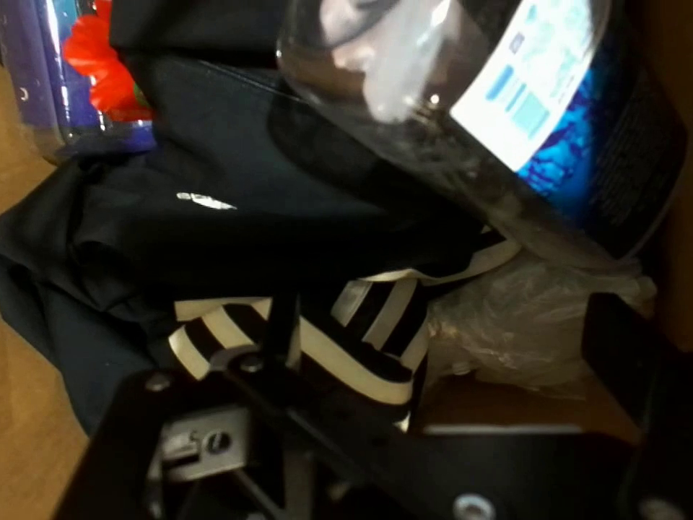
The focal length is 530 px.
* **farthest of the spot at 312,484 and the spot at 409,284:** The spot at 409,284
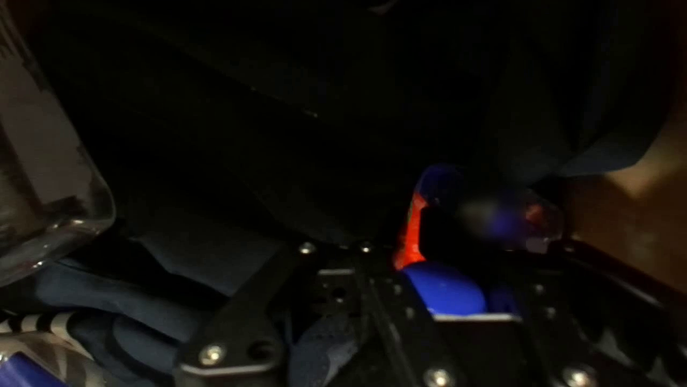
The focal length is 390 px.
* **farthest of the spot at 619,366 and the spot at 86,55:** The spot at 86,55
